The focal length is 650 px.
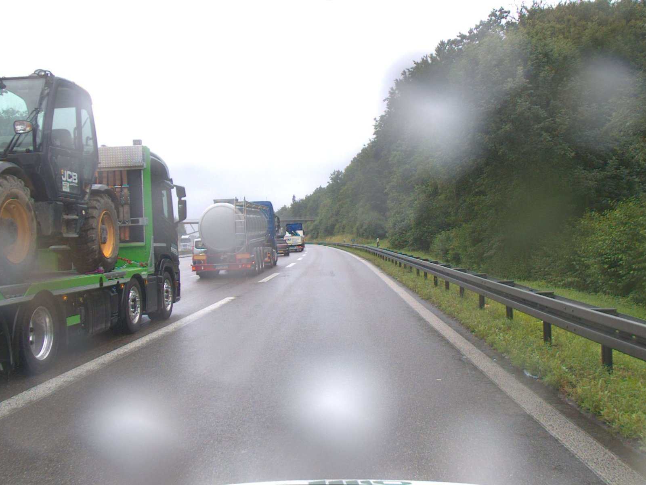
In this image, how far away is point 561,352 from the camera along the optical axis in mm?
7598

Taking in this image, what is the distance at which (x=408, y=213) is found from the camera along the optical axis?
6306 centimetres

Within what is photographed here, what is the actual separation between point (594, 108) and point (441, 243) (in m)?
19.8

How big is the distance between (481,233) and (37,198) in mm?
28589

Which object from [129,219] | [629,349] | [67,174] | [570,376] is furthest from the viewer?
[129,219]

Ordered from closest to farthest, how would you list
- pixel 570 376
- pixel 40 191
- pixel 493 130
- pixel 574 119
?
pixel 570 376 < pixel 40 191 < pixel 493 130 < pixel 574 119

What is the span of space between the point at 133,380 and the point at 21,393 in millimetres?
1133

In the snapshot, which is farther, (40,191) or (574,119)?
(574,119)

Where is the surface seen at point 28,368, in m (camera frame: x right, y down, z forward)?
(-3.21, 1.31, 7.14)

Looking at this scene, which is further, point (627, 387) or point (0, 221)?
point (0, 221)

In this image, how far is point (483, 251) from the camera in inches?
1368

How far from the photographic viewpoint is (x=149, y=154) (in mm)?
11722

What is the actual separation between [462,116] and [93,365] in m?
22.4

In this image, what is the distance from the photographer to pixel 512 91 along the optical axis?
25.5 meters

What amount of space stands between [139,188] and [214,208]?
15.1 metres

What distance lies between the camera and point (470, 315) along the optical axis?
36.2ft

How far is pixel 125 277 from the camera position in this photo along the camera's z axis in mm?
10303

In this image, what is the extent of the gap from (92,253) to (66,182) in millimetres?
1313

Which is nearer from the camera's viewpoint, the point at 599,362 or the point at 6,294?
the point at 6,294

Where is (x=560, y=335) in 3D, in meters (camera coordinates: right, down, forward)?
(3.52, 1.31, 9.67)

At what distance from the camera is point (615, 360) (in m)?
7.04

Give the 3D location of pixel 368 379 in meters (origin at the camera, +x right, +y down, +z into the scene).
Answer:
(0.49, 1.42, 7.08)

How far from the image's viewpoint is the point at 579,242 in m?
20.2
